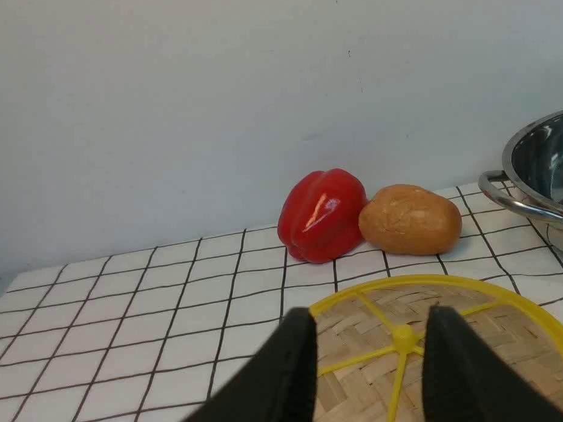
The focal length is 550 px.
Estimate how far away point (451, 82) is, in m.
0.557
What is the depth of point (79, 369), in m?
0.432
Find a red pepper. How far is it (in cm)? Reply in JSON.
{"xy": [320, 235], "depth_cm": 48.9}
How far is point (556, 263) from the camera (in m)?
0.450
